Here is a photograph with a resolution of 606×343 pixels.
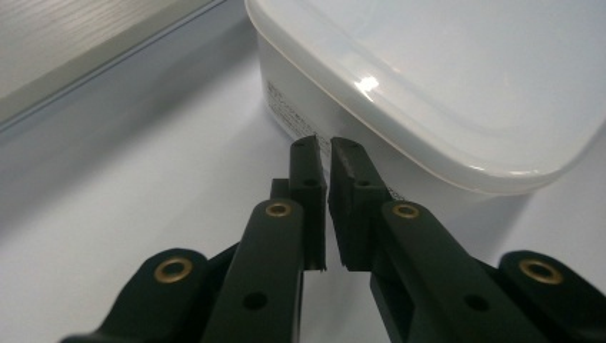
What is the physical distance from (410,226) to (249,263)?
0.037 metres

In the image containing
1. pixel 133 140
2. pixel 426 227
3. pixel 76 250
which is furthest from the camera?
pixel 133 140

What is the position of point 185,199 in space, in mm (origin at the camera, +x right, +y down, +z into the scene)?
(-50, 12, 131)

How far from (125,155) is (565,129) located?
158 mm

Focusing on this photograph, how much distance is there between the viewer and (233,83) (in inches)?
6.25

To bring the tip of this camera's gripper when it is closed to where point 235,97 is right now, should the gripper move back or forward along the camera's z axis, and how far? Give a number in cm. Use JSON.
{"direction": "forward", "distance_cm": 4.3}

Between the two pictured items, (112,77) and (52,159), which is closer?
(52,159)

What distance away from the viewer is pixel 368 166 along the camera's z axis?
0.090 m

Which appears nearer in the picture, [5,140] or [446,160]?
[446,160]

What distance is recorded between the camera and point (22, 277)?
113 mm

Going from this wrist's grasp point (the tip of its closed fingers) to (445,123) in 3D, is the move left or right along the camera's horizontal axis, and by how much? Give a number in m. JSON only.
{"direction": "right", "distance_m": 0.027}

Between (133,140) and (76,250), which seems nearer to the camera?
(76,250)

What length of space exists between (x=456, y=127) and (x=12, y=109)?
0.171 metres

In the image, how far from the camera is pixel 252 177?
13.8 centimetres

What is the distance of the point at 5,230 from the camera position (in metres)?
0.119

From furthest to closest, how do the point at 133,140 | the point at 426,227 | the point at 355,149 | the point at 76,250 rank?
1. the point at 133,140
2. the point at 76,250
3. the point at 355,149
4. the point at 426,227

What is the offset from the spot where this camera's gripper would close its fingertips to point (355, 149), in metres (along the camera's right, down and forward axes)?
(0.007, -0.009, -0.013)

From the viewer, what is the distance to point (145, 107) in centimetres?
14.8

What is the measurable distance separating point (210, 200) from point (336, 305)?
66 mm

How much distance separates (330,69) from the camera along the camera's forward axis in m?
0.086

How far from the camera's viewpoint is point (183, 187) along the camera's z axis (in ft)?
0.436

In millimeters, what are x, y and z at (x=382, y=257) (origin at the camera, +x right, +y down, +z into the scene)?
(19, 21, 75)

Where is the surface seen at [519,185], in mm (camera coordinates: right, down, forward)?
(54, 3, 77)

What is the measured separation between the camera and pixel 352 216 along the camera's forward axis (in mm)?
83

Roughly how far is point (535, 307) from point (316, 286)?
78mm

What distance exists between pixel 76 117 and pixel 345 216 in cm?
13.4

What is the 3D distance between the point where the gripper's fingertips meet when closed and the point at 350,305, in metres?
0.050
